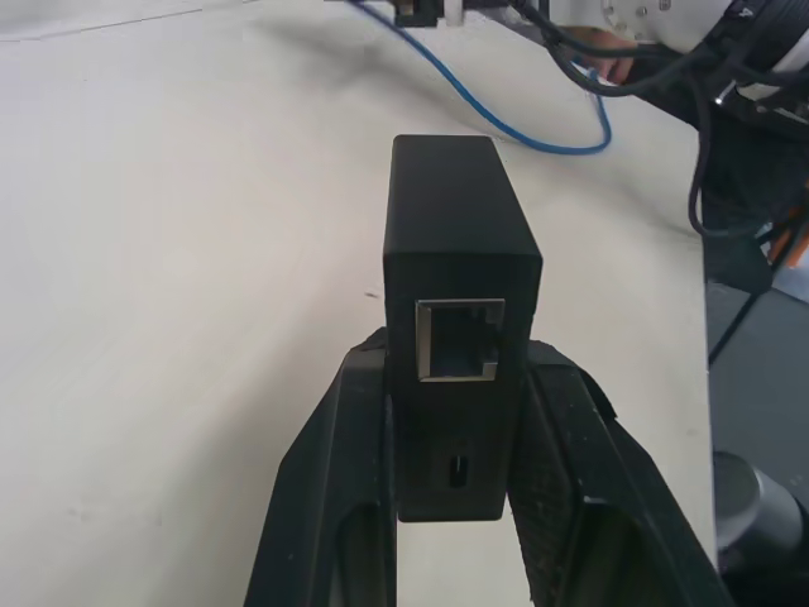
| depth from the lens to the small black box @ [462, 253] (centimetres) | 7 |
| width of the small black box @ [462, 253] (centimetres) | 2 |
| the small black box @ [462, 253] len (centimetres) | 7 |
